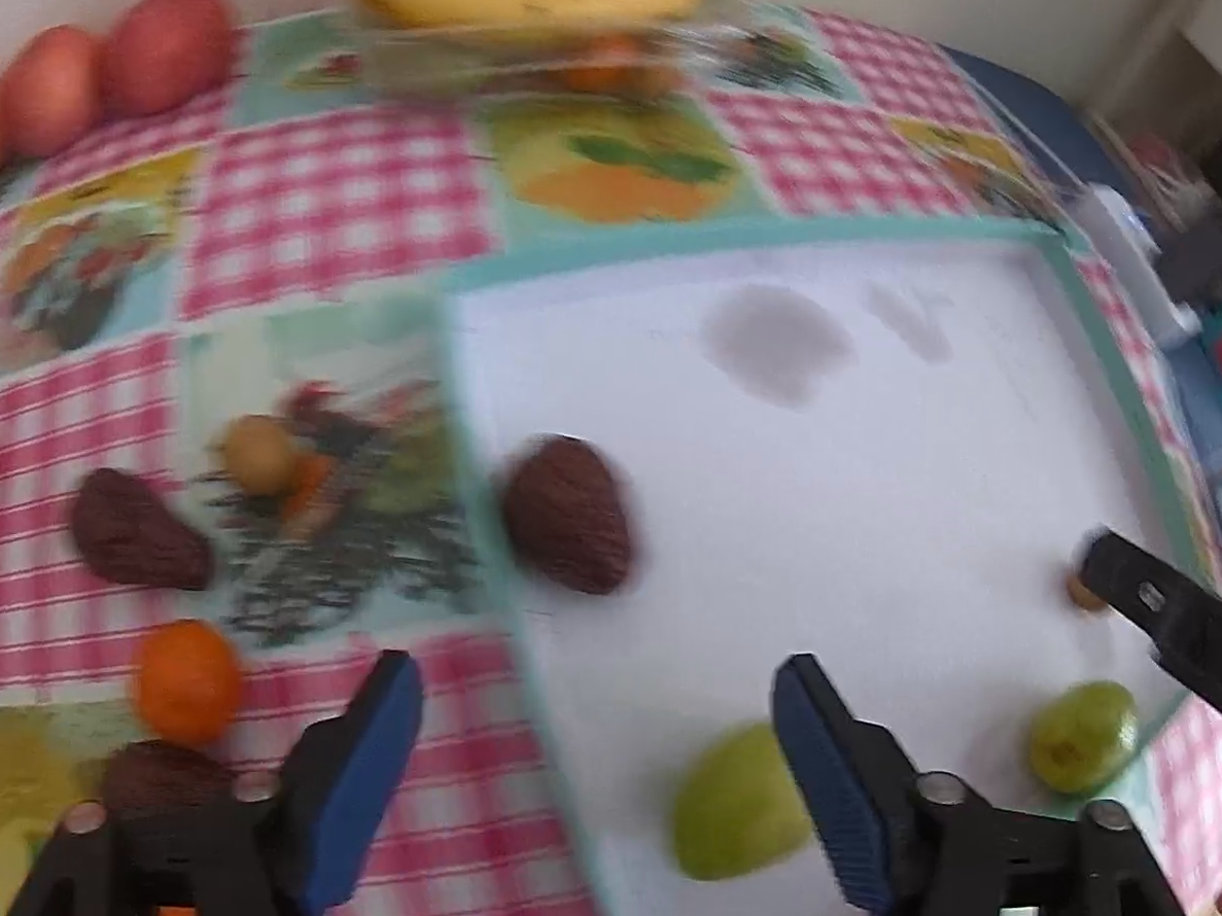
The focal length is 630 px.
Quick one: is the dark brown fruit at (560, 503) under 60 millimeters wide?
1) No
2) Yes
2
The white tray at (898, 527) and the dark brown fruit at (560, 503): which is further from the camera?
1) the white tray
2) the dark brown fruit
1
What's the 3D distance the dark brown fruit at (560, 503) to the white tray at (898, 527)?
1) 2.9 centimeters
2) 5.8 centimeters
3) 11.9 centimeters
3
